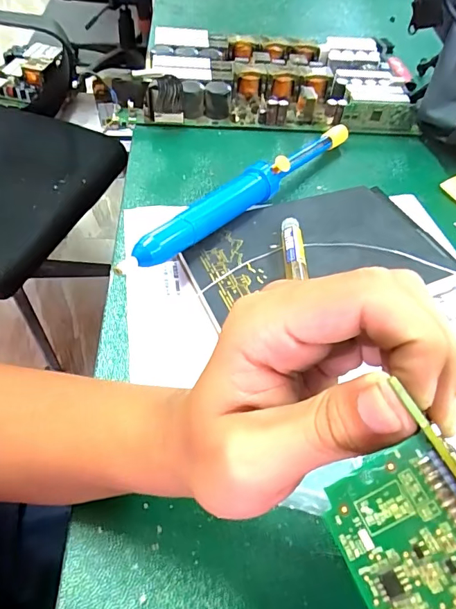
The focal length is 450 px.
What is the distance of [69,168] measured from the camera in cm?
94.7

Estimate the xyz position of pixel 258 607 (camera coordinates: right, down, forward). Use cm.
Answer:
(1.6, 15.4, 23.0)

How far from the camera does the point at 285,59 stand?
0.624m

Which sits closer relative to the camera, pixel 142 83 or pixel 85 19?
pixel 142 83

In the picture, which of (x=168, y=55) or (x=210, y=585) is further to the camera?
(x=168, y=55)

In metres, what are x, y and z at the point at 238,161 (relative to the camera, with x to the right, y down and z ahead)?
(0.011, -0.158, 0.500)

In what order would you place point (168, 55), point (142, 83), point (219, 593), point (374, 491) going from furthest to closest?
point (168, 55)
point (142, 83)
point (219, 593)
point (374, 491)

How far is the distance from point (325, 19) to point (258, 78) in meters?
0.424

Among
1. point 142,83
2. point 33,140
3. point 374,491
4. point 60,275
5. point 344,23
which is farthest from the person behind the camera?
point 60,275

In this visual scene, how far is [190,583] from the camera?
0.767 ft

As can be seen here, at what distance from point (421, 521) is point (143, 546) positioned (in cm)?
18.3

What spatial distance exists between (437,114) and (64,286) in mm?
1042

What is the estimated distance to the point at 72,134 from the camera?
1.081 metres

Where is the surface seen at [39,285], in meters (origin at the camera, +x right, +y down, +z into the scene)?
(-0.521, -0.053, 1.251)

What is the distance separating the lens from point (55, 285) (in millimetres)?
1258

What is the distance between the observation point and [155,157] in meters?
0.486

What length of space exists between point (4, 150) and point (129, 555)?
984 mm

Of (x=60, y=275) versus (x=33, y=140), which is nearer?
(x=33, y=140)

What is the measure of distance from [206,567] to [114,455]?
0.093m

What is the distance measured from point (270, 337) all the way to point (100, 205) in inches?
67.32

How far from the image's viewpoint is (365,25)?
0.844 meters

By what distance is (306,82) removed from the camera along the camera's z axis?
57.0cm

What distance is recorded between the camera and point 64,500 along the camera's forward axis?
23.7 centimetres
